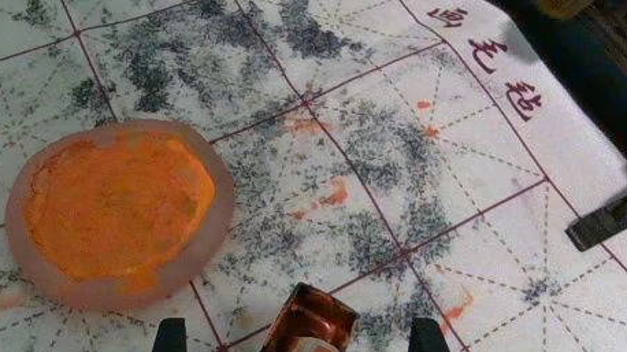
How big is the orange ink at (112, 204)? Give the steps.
Actual size ≈ 7.9 cm
Opposite edges: (65, 273), (162, 134)
Size in the image = √((162 - 65)² + (273 - 134)²) = 169 px
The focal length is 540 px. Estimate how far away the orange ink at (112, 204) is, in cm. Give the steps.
Distance = focal length × actual size / size in the image = 540 × 7.9 / 169 = 25.2 cm
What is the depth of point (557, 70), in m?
0.331
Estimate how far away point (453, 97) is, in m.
0.311
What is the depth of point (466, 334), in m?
0.250
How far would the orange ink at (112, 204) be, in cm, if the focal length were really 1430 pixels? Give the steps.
Distance = focal length × actual size / size in the image = 1430 × 7.9 / 169 = 66.8 cm
